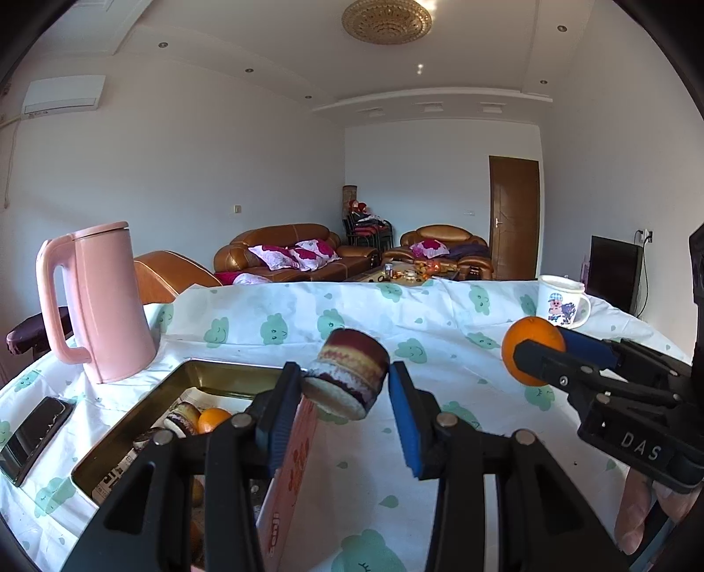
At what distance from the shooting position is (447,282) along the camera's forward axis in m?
0.49

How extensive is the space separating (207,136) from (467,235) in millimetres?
3724

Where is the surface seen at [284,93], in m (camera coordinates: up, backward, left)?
(2.902, -2.863, 0.833)

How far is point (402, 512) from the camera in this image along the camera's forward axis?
14.0 centimetres

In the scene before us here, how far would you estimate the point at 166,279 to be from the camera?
3.526ft

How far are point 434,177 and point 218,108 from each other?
343.0 cm

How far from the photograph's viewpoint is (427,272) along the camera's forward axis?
2.22 metres

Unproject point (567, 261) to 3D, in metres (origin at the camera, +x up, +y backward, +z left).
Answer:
(0.531, -2.676, -3.002)

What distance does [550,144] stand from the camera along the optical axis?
2.67 meters

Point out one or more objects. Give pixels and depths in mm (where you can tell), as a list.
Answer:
- dark phone (33,434)
- small layered cake (348,374): 105 mm
- tall pink kettle (99,304)
- open pink tin (211,387): 271 mm

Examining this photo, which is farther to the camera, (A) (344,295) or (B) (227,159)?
(B) (227,159)

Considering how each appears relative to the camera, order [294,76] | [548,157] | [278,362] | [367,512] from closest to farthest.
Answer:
[367,512] → [278,362] → [294,76] → [548,157]

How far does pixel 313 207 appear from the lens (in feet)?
13.02

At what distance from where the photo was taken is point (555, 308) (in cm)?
36.1

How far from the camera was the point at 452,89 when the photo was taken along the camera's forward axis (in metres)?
2.66

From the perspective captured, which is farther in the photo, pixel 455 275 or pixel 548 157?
pixel 548 157

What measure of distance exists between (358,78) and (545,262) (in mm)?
3921

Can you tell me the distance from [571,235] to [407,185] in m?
2.79
